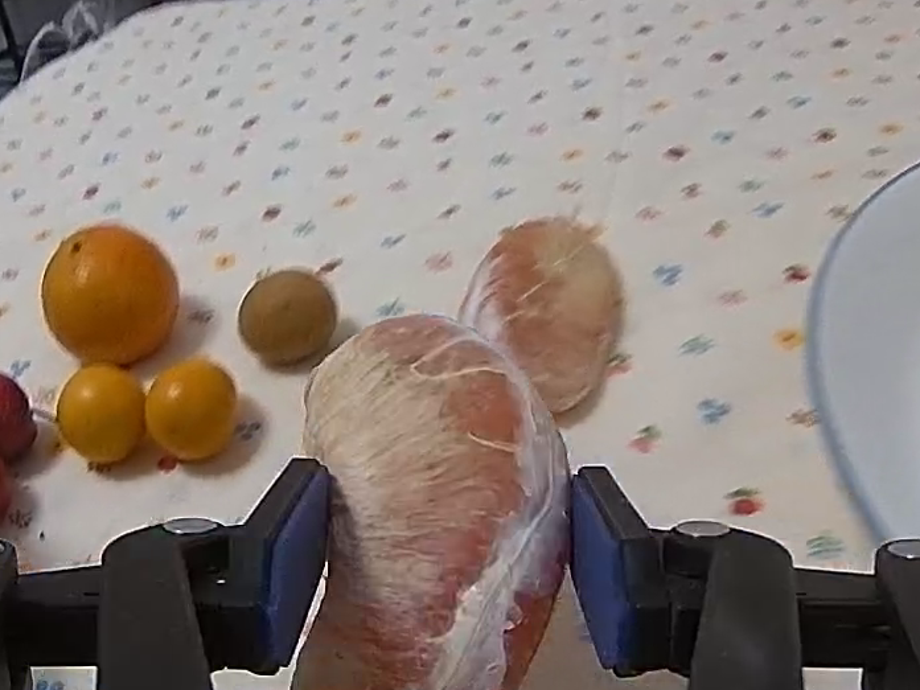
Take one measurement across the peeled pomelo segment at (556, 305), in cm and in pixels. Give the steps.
True size ≈ 4.4 cm
Endpoints: (494, 242), (608, 357)
Apparent size = √((608 - 494)² + (357 - 242)²) = 162 px
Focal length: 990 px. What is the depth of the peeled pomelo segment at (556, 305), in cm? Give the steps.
Distance from the camera = focal length · true size / apparent size = 990 · 4.4 / 162 = 26.9 cm
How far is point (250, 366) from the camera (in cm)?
27.0
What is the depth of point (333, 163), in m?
0.363
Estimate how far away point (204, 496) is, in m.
0.230
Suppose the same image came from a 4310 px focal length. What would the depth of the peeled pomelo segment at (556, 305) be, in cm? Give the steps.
Distance from the camera = focal length · true size / apparent size = 4310 · 4.4 / 162 = 117.1 cm
